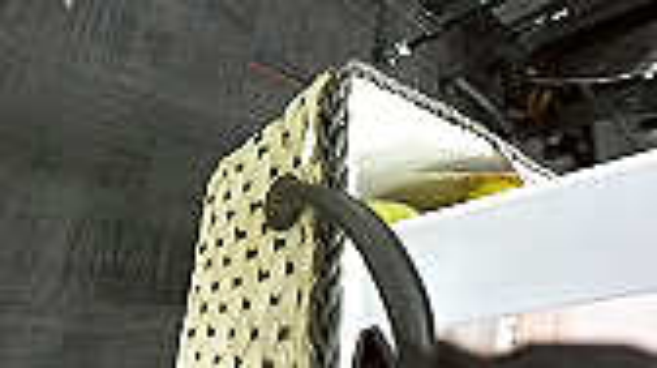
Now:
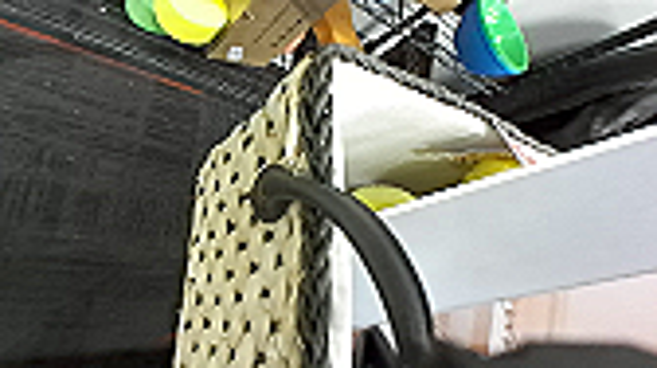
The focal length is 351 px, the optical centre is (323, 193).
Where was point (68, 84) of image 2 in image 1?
[117, 18]
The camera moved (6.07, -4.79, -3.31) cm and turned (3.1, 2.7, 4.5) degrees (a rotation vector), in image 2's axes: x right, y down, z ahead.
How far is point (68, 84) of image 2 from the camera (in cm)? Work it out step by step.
Same point in image 1: (117, 18)
Lens distortion: small
With the camera's turn undone = (117, 18) rotated by (-3.1, -2.7, -4.5) degrees = (87, 54)
Parallax in y = 54 - 84 = -30 px
Pixels from centre = 54 - 193 = -139 px
Depth = (focal length * move down - pixels from centre * move ahead) / parallax = (351 * (-4.79) - (-139) * (-3.31)) / (-30) = (-1681.29 - 460.09) / (-30) = -2141.38 / (-30) = 71.4 cm
